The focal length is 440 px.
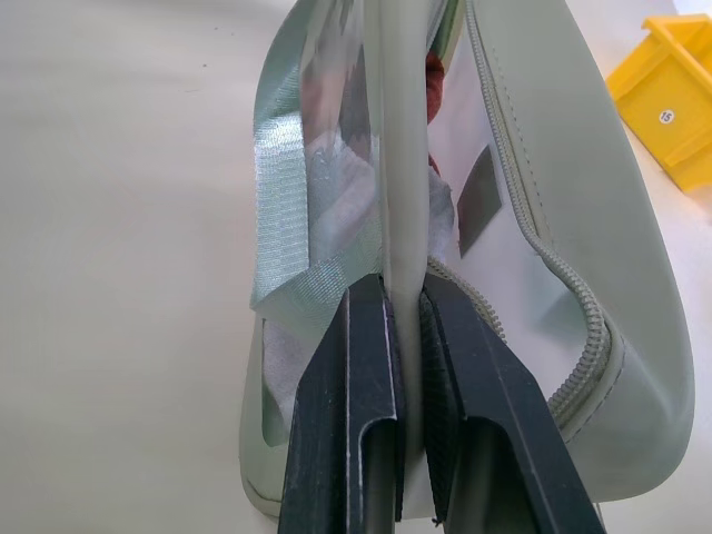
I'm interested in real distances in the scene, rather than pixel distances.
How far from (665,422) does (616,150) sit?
0.228 ft

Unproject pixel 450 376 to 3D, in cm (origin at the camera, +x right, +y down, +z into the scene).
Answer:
(1.4, 1.6, 6.3)

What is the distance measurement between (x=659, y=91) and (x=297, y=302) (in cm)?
45.9

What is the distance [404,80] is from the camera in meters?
0.083

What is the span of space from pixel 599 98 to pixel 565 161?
29 mm

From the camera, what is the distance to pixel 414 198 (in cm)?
8.1

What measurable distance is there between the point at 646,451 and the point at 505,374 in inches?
1.78

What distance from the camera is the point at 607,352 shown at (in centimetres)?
8.0

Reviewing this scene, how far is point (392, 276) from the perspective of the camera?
8.0 centimetres

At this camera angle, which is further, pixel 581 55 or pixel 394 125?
pixel 581 55

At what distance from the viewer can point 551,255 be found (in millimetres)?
94

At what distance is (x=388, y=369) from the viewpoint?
64 millimetres

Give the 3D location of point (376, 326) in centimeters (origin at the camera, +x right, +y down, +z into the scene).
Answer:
(0.4, 1.0, 7.0)

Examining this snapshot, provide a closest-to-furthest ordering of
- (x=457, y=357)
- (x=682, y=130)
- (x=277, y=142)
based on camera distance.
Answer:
(x=457, y=357) < (x=277, y=142) < (x=682, y=130)

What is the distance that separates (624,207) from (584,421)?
0.188 feet

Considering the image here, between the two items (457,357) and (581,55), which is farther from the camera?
(581,55)

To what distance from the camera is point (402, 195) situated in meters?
0.081

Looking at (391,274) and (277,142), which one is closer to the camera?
(391,274)

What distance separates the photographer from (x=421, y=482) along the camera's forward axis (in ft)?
0.234

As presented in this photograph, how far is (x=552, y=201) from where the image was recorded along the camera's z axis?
0.105 metres

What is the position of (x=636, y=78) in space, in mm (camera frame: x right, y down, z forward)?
(283, -186, 428)

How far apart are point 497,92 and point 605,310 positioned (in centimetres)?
6.5

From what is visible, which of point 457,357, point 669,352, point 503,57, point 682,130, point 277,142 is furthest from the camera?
point 682,130
